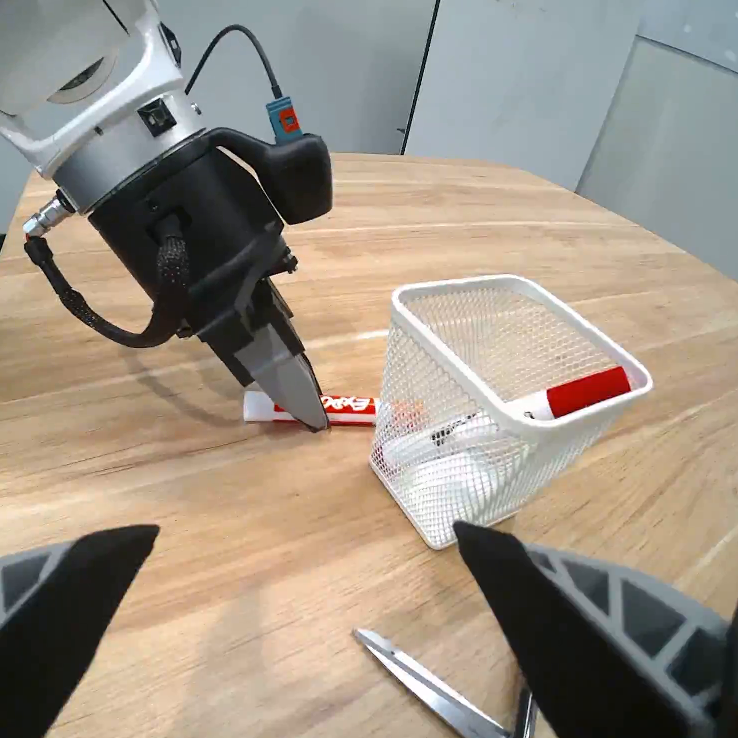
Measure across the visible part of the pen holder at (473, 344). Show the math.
Real size ~ 13.3 cm
Opposite edges: (377, 474), (563, 303)
Size in the image = sqrt((563 - 377)**2 + (474 - 303)**2) = 253 px
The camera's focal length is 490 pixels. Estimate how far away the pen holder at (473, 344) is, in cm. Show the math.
Depth = focal length * real size / size in the image = 490 * 13.3 / 253 = 25.8 cm
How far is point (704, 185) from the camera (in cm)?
203.0
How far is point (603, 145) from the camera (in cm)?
242.4
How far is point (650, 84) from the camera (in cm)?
209.5
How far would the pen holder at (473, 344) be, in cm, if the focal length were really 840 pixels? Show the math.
Depth = focal length * real size / size in the image = 840 * 13.3 / 253 = 44.2 cm
